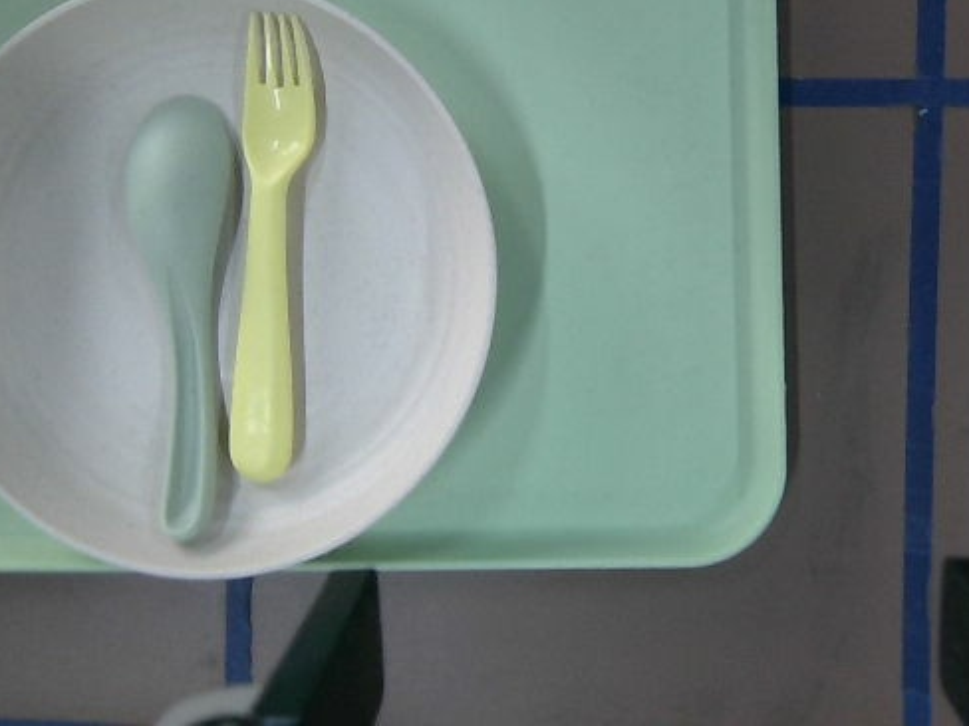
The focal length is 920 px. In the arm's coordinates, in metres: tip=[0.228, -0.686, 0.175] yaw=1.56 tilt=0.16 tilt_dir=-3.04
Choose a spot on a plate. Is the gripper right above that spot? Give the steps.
Plate: at (58, 360)
Spot straight below the gripper: (633, 441)
Error right in the picture ~ -0.206 m
Error up in the picture ~ 0.033 m
Picture right, in the arm's axes = (cos(yaw), sin(yaw)) = (cos(1.56), sin(1.56)) = (0.011, 1.000)
Picture up, in the arm's axes = (-sin(yaw), cos(yaw)) = (-1.000, 0.011)
Move = error right * picture right + error up * picture up = -0.206 * (0.011, 1.000) + 0.033 * (-1.000, 0.011) = (-0.035, -0.206) m
Goal = tip + move = (0.228, -0.686) + (-0.035, -0.206) = (0.193, -0.892) m
Length of the move = sqrt((-0.035)**2 + (-0.206)**2) = 0.209 m
Lined up (within 0.02 m)? 0.209 >= 0.02, so no
